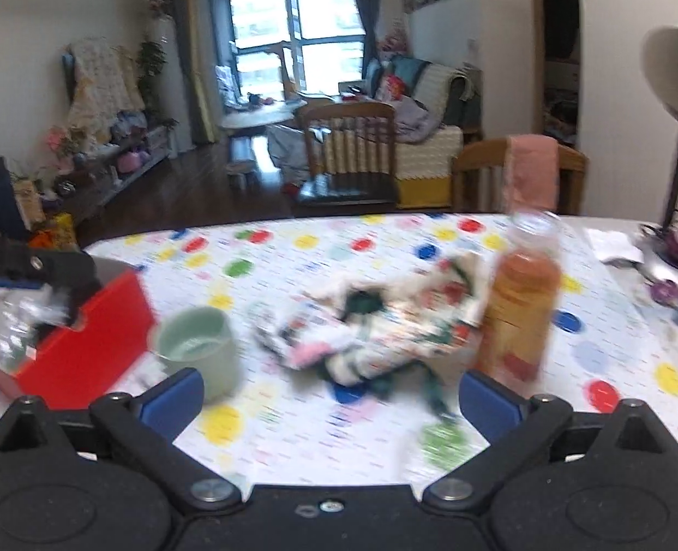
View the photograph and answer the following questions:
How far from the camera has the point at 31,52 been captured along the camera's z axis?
2164mm

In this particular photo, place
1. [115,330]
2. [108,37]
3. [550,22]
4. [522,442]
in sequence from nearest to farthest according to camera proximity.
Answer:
[522,442]
[115,330]
[108,37]
[550,22]

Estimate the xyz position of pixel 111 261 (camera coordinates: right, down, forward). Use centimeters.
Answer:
(-29.4, -1.9, 46.9)

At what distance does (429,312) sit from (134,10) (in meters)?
4.920

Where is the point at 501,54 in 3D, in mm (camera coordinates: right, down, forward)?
(835, -1132, 1753)

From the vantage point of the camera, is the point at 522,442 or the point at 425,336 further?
the point at 425,336

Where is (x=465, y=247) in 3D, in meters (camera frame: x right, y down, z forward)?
(0.199, -0.044, 0.621)

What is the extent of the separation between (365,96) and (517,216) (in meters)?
4.030

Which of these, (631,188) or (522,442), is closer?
(522,442)

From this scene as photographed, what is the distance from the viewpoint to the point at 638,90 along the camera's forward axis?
2.282 ft

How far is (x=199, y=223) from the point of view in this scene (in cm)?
269.4

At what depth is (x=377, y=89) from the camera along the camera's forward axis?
375.0 cm

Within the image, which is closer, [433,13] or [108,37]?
[433,13]

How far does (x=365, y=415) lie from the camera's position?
0.376 metres

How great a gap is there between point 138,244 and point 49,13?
331.5 centimetres

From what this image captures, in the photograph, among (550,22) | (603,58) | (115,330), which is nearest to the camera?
(115,330)

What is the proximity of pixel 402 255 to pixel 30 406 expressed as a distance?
57.8 centimetres

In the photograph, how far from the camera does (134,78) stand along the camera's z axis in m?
3.545

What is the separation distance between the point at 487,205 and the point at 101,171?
3.113m

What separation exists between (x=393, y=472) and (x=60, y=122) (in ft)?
11.897

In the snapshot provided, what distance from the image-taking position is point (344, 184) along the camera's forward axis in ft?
5.980

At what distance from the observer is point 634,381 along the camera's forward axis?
13.83 inches

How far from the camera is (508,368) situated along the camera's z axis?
330 millimetres
